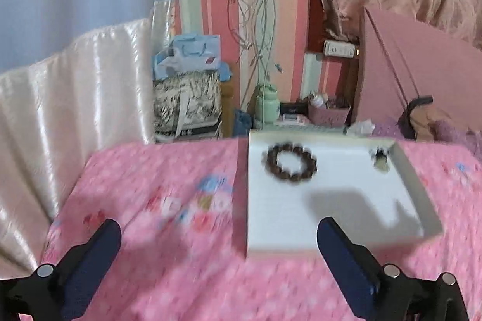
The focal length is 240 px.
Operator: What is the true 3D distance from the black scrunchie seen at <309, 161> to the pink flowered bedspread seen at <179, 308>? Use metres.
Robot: Around 0.314m.
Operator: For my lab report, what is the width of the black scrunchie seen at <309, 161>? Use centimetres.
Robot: Around 9.0cm.
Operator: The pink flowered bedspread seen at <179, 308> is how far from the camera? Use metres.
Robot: Around 0.238m.
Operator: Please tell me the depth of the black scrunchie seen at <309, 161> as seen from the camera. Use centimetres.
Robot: Around 40.4cm.
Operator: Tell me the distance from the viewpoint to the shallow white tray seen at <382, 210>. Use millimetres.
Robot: Around 325mm.
